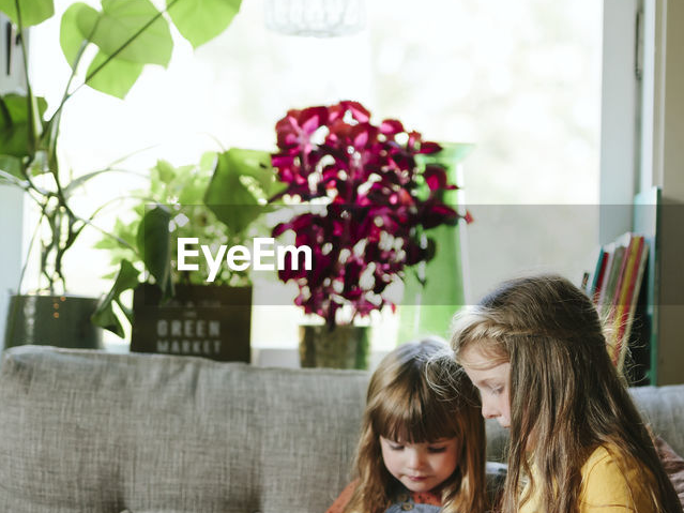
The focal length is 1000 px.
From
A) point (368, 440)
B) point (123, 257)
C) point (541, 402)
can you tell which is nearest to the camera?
point (541, 402)

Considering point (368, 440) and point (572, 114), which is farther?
point (572, 114)

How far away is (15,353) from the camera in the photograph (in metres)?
1.81

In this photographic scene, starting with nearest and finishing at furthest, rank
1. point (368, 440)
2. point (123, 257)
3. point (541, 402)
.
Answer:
point (541, 402)
point (368, 440)
point (123, 257)

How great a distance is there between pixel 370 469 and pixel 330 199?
0.67 m

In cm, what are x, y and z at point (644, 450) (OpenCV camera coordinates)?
(39, 25, 129)

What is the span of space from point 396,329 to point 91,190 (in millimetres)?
786

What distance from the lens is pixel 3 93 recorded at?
7.81ft

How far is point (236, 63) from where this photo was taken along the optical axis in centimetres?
242

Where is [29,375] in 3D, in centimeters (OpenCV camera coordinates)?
(-55, 21, 177)

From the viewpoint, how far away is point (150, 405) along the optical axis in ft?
5.77

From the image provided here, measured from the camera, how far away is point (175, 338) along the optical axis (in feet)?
6.76

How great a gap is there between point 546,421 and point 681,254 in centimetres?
105

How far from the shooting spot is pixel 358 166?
1994 millimetres

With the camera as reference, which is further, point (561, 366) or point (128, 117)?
point (128, 117)

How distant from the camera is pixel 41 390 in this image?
176cm

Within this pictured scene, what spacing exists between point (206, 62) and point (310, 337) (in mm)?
767

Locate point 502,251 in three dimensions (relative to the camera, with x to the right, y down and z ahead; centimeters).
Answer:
(38, -1, 239)

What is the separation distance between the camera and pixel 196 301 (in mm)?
2079

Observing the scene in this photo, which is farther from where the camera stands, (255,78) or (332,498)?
(255,78)

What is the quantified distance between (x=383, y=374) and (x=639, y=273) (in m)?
0.75

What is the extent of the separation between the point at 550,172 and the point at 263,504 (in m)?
1.11

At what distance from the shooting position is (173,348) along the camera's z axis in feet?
6.76
